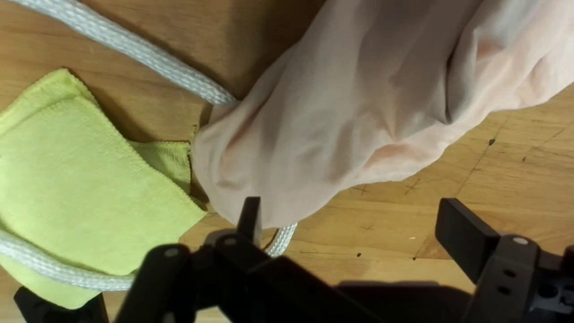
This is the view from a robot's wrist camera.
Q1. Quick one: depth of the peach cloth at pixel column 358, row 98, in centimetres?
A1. ~20 centimetres.

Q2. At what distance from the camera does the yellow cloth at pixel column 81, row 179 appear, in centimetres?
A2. ~22 centimetres.

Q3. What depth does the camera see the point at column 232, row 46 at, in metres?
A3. ~0.20 metres.

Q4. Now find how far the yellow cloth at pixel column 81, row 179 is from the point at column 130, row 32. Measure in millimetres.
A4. ~102 millimetres.

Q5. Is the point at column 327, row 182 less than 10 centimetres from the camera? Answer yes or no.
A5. No.

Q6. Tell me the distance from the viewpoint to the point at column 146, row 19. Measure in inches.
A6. ~7 inches.

